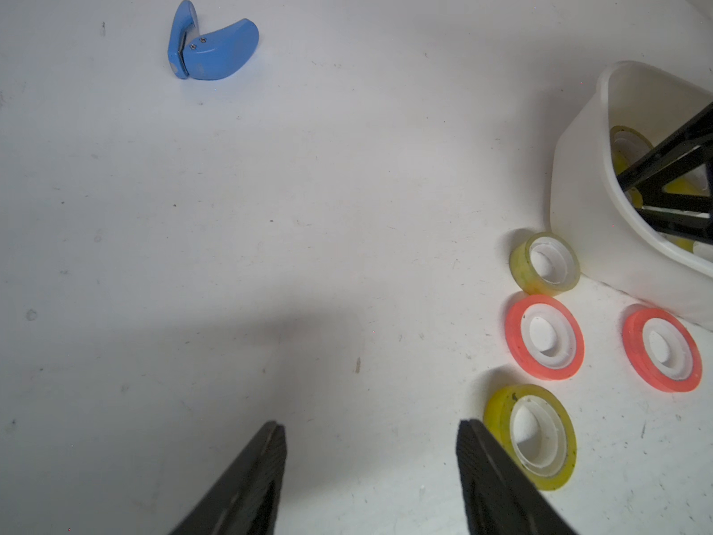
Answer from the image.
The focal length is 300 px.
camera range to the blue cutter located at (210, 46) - 0.216 metres
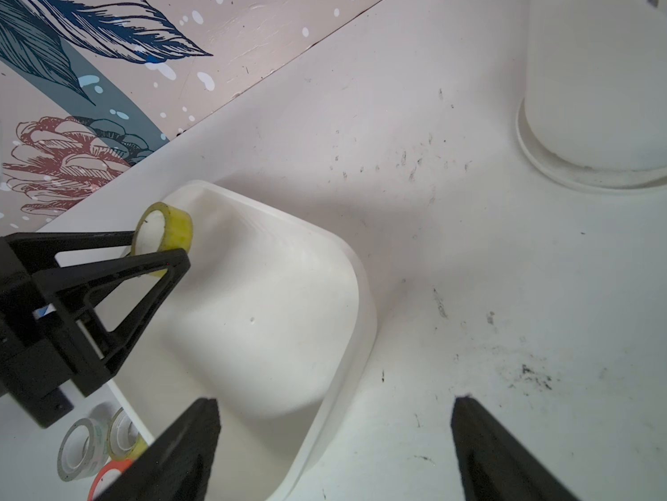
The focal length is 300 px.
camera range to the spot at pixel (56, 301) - 0.145 metres
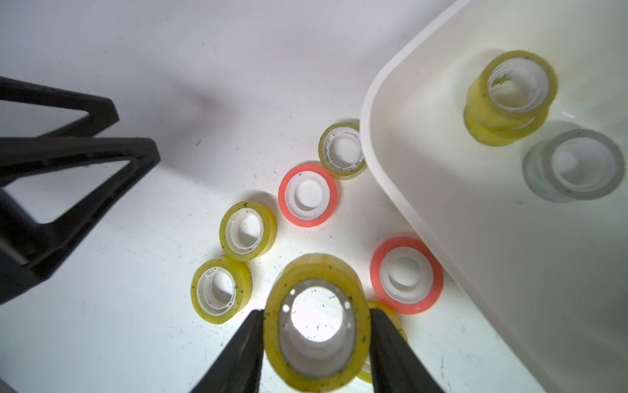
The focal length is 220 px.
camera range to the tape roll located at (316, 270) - 0.082 metres
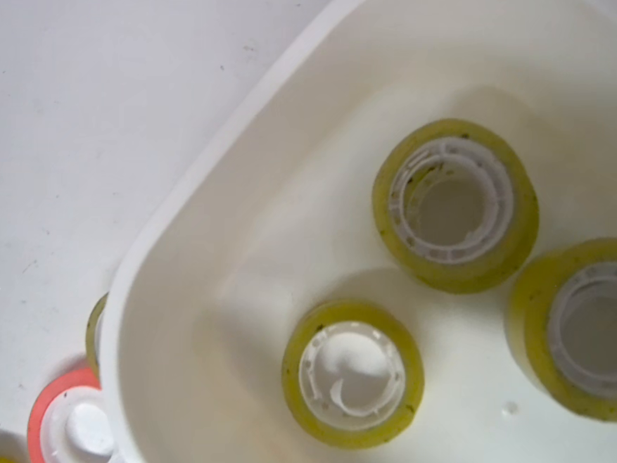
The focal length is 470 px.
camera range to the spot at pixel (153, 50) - 0.198 metres
